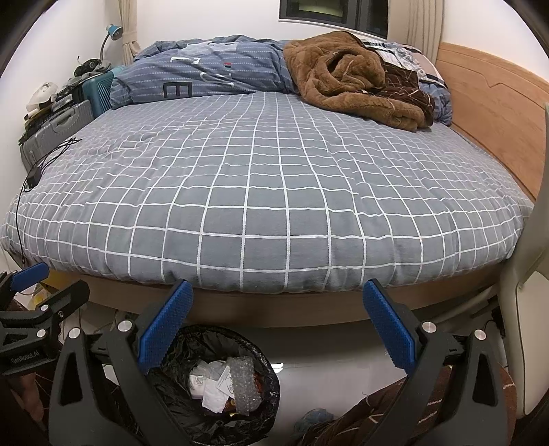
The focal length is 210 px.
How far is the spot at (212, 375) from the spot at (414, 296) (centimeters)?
My estimate is 52.5 cm.
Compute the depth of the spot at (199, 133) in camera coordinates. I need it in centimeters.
Roughly 42.8 cm.
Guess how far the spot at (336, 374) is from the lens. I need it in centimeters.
The camera is 52.3 cm from the spot at (336, 374).
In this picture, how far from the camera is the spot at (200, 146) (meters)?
0.380 m, roughly.
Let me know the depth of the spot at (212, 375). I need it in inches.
The spot at (212, 375) sits about 16.9 in away.
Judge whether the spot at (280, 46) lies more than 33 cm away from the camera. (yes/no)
yes
